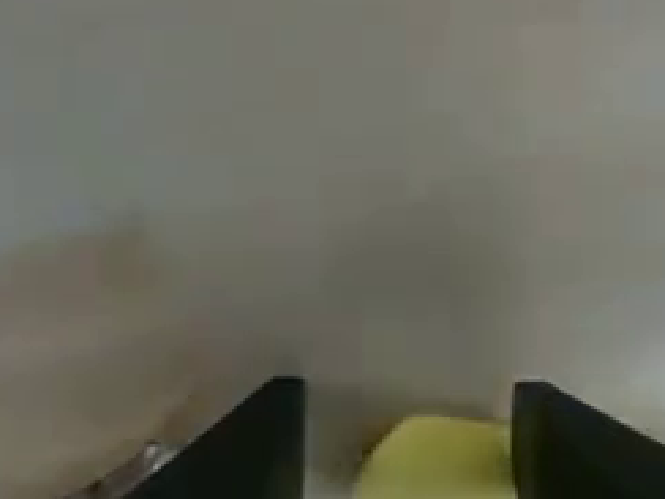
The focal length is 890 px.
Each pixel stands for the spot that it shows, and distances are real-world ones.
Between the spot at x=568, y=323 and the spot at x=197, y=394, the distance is 0.049 m.
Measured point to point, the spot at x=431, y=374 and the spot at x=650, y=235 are 0.033 m apart.
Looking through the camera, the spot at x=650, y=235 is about 0.107 m away.
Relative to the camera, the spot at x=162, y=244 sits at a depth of 0.101 m.
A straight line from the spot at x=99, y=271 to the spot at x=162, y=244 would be 0.008 m long.
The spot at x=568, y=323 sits 0.114 m from the camera.
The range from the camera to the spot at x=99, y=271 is 0.102 m.
